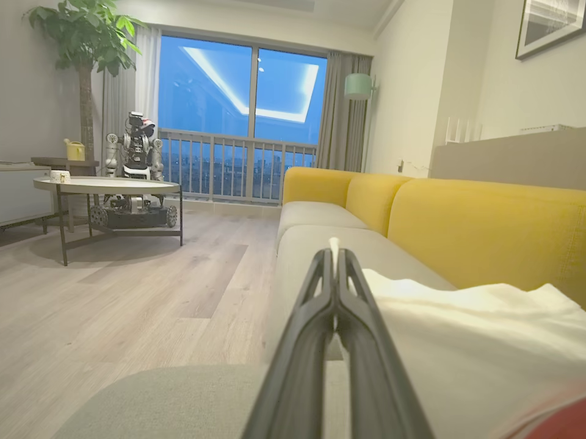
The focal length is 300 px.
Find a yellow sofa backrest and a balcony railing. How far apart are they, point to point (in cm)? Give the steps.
Yellow sofa backrest: pixel (526, 236), depth: about 71.9 cm
Balcony railing: pixel (236, 174), depth: about 345.3 cm
Offset across the image: about 162.9 cm
Depth offset = 345.3 - 71.9 = 273.4 cm
Total distance = sqrt(offset across the image^2 + depth offset^2) = sqrt(162.9^2 + 273.4^2) = 318.3 cm
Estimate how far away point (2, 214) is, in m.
1.655
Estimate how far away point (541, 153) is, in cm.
103.9
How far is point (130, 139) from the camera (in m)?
2.247
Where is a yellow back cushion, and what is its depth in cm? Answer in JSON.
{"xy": [374, 188], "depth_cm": 192.8}
